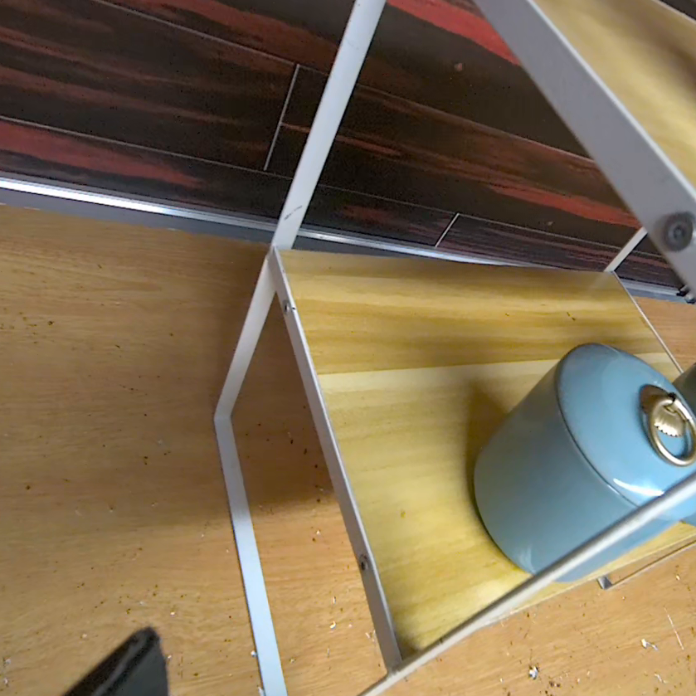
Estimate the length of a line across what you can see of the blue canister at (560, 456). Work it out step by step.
Actual size: about 9.5 cm
Edges: (478, 509), (674, 385)
Apparent size = sqrt((674 - 478)^2 + (509 - 385)^2) = 232 px
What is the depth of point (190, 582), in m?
0.335
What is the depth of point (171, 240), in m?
0.488
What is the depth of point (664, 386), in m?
0.226
